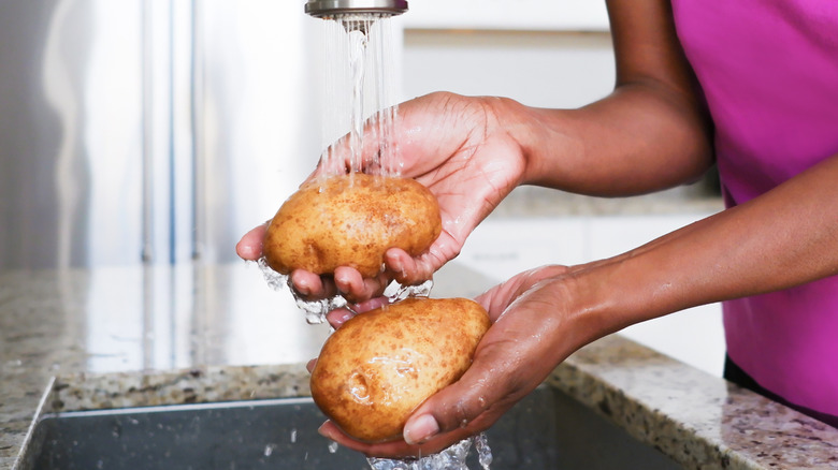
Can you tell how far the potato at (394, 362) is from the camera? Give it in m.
0.804 meters.
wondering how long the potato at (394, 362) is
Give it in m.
0.105 meters.
